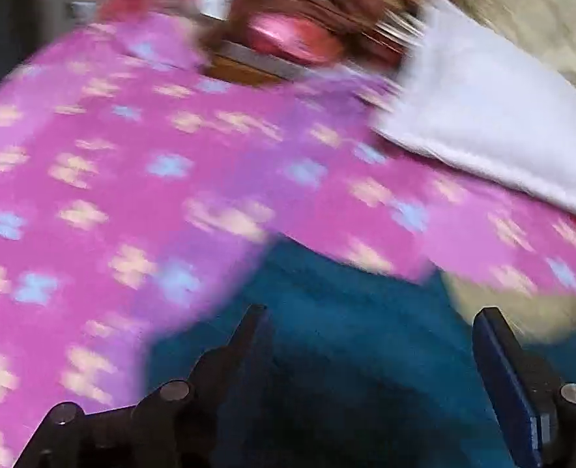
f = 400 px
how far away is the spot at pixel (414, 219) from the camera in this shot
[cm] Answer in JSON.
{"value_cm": 42.5}
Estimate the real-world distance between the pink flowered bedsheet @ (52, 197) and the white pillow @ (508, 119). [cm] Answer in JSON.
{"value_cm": 57.6}
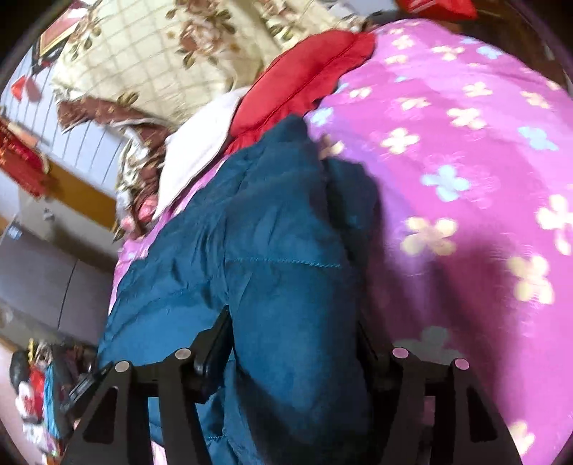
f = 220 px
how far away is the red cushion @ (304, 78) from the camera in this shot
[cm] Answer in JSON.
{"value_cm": 30.0}
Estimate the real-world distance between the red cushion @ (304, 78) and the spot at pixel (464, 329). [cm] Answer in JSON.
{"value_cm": 41.6}
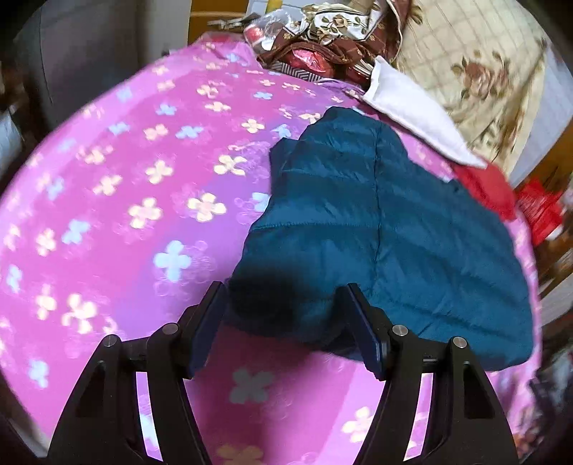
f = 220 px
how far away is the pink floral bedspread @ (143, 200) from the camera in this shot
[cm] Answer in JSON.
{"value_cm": 21.9}
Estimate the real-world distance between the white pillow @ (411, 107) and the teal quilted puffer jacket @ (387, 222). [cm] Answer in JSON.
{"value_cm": 52.8}
